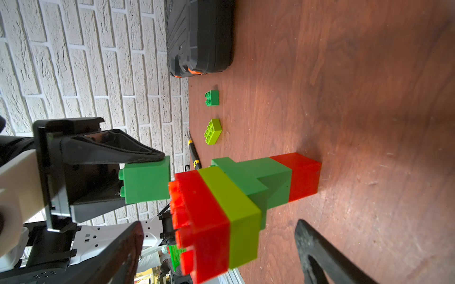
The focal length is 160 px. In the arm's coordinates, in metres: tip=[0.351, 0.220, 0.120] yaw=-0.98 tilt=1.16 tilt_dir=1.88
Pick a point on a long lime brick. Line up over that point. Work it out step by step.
Long lime brick: at (240, 209)
Going straight down, the gripper lands at: (336, 190)
Error right in the picture ≈ 0.004 m
Error up in the picture ≈ 0.013 m (measured in the arm's xy plane; from this camera angle, the point appears below the landing spot)
Picture right, in the arm's axes = (cos(yaw), sin(yaw)) = (cos(-0.98), sin(-0.98)) = (0.557, -0.830)
Picture up, in the arm's axes = (-sin(yaw), cos(yaw)) = (0.830, 0.557)
Move = error right · picture right + error up · picture up = 0.004 · (0.557, -0.830) + 0.013 · (0.830, 0.557) = (0.013, 0.004) m
New position = tip + move = (0.351, 0.220) + (0.013, 0.004) = (0.364, 0.224) m
Distance to move = √(0.013² + 0.004²) = 0.014 m
Lined up before the move (within 0.02 m)? 0.014 < 0.02, so yes
